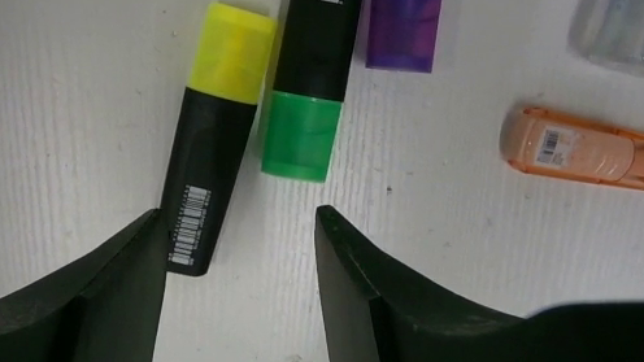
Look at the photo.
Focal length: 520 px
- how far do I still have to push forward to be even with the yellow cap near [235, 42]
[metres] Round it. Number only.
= 0.07
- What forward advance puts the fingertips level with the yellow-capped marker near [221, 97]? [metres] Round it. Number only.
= 0.05
